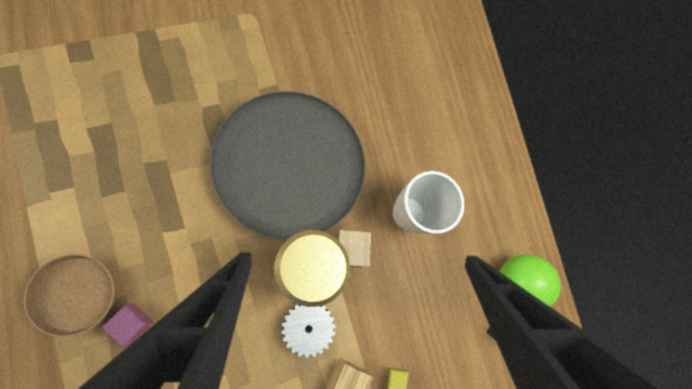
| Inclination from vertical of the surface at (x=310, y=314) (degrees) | 90 |
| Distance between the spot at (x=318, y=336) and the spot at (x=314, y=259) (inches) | 5 |
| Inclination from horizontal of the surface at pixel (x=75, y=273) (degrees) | 0 |
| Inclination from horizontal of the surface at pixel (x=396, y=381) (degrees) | 2 |
